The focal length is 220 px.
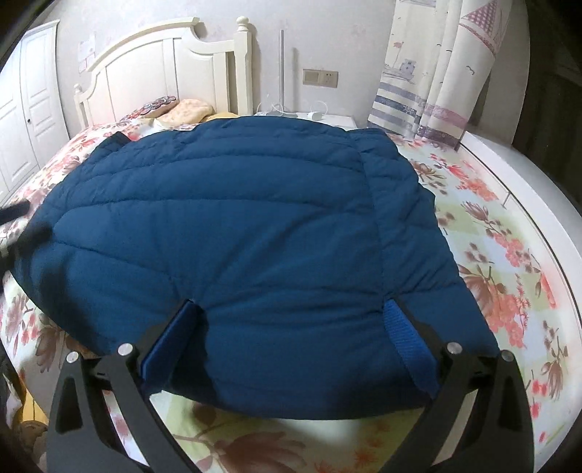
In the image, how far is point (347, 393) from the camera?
8.2 cm

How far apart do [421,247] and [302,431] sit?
13.6 centimetres

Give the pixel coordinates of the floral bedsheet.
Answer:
[502,262]

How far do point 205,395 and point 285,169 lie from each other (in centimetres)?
15.4

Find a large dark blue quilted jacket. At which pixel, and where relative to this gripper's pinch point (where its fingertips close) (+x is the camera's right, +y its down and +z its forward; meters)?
[233,226], offset (-0.036, -0.044, 0.003)

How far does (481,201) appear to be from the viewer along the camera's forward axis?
0.933 feet

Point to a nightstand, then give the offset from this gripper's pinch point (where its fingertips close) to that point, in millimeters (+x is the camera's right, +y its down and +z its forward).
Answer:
(327, 118), offset (182, -629, 855)

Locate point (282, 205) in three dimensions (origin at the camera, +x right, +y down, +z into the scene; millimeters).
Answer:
(-5, -22, 143)

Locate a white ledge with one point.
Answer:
[538, 204]

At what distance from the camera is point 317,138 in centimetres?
22.0

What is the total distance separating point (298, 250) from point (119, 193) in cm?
16.4

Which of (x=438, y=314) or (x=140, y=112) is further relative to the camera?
(x=140, y=112)

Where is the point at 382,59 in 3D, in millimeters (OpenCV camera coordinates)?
(461, -902, 785)

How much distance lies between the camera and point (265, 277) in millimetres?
117

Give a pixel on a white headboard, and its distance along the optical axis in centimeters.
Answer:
[160,73], 87.6 centimeters

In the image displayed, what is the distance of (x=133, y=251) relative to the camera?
0.122 meters

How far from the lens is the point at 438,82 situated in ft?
1.137

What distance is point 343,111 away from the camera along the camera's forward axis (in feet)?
3.406

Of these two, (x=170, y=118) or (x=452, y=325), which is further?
(x=170, y=118)

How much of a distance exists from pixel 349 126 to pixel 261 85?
20.45 inches

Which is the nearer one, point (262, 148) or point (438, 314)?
point (438, 314)

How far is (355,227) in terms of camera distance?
0.138 meters
